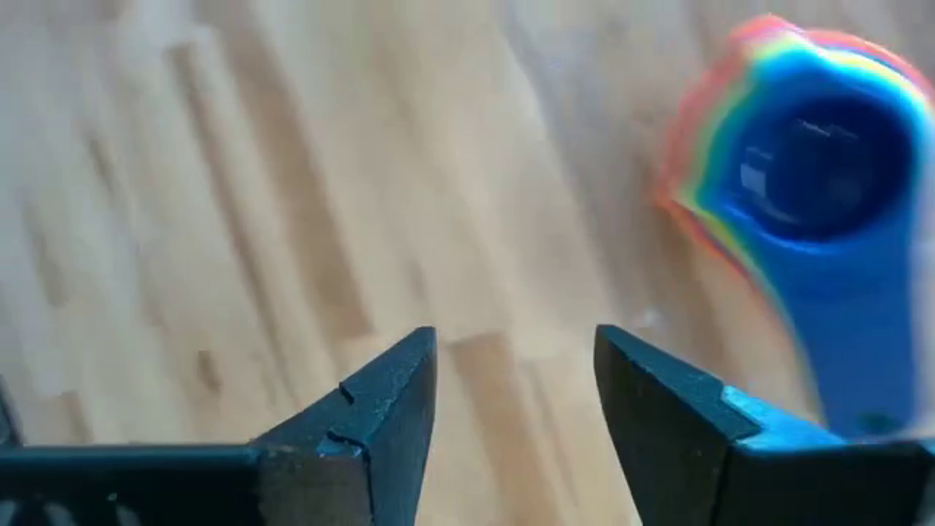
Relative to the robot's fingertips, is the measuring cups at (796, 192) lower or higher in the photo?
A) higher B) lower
A) higher
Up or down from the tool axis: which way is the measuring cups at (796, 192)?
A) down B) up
B) up
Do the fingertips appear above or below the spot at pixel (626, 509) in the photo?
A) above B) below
A) above
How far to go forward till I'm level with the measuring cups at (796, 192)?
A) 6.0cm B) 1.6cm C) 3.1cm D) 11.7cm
A) 6.0cm
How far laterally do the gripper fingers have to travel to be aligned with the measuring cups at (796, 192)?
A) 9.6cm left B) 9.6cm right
B) 9.6cm right
